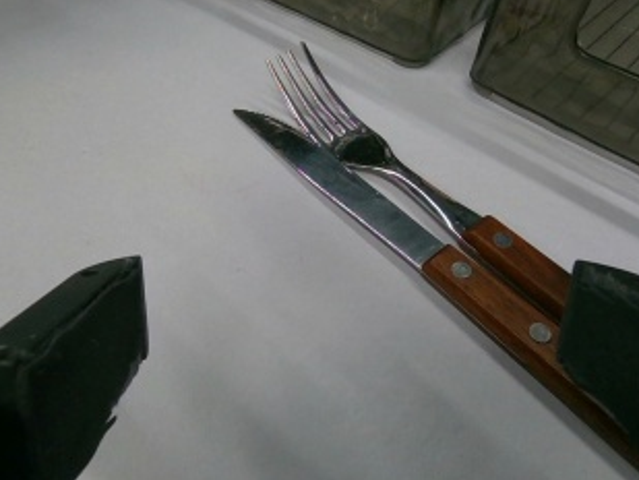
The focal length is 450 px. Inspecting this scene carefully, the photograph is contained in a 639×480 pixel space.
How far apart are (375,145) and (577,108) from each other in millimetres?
78

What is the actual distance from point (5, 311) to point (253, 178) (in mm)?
92

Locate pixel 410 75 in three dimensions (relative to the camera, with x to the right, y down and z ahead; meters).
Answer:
(0.042, -0.076, 0.208)

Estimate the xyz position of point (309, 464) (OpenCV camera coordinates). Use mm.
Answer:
(-3, 56, 111)

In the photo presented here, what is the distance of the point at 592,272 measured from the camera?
8.1 centimetres

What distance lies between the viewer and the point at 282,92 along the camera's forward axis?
0.20m

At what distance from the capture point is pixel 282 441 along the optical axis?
0.11m

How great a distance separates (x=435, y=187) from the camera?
0.537ft

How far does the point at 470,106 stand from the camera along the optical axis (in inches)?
7.72

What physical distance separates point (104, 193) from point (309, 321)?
0.304 ft

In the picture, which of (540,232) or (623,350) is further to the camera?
(540,232)

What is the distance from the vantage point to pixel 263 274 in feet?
0.47

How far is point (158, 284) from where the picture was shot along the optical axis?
142 millimetres

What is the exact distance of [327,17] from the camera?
0.736ft

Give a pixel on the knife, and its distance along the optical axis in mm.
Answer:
(354,203), 160 mm

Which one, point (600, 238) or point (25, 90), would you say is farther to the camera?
point (25, 90)

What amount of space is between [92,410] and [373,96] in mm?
170

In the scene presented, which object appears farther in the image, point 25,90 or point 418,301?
point 25,90
